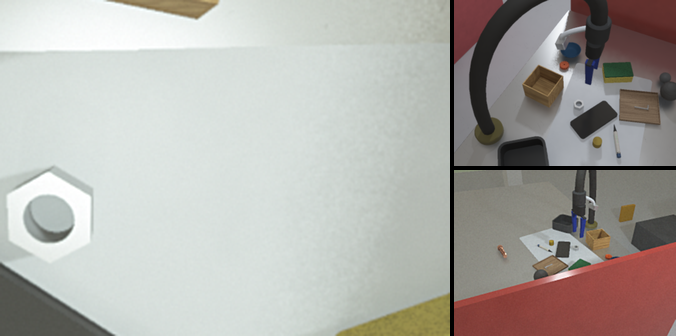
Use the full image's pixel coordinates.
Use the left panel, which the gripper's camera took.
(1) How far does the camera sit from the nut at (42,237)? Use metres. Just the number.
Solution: 0.232
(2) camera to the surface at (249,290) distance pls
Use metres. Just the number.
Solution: 0.259
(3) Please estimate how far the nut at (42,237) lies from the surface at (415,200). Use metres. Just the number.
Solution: 0.158
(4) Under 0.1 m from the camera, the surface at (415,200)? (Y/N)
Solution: N.
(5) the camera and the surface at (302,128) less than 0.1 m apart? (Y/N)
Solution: N.
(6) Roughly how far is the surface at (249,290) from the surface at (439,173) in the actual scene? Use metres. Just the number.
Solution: 0.094
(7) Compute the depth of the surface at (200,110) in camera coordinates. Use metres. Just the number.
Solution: 0.242
